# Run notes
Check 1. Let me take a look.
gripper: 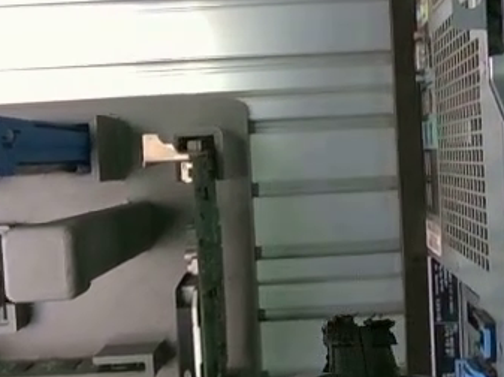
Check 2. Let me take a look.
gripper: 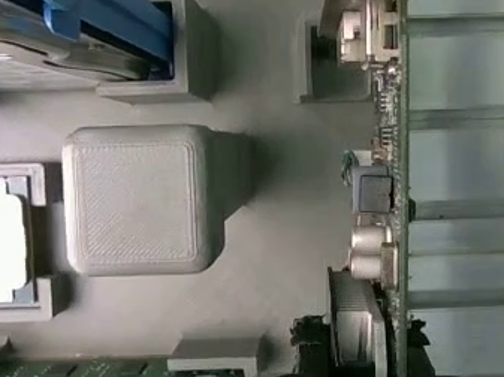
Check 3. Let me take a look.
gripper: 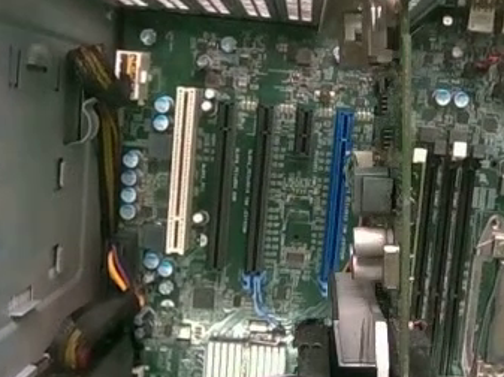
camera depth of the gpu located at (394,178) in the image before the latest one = 13.4 cm
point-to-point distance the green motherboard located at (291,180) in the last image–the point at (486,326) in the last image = 13.4 cm
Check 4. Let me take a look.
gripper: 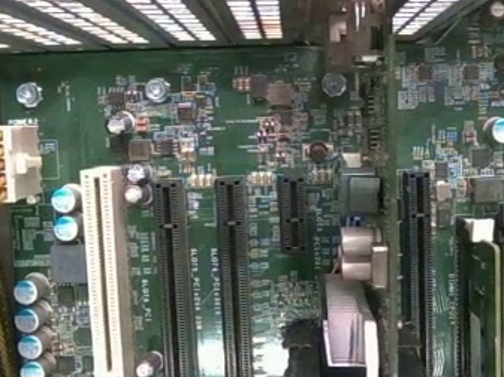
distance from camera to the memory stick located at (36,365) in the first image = 37.7 cm
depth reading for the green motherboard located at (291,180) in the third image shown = 31.3 cm
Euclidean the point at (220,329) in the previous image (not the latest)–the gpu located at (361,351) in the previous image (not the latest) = 21.1 cm
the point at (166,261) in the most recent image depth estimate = 20.2 cm
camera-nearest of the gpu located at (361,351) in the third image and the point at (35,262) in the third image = the gpu located at (361,351) in the third image
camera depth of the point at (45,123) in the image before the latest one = 24.7 cm
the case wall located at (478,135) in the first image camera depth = 22.6 cm
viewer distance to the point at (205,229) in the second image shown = 11.5 cm
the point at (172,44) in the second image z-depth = 21.7 cm
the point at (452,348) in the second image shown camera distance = 25.5 cm
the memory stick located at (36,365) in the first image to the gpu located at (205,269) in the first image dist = 14.5 cm
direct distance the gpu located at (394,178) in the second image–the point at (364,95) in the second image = 10.5 cm
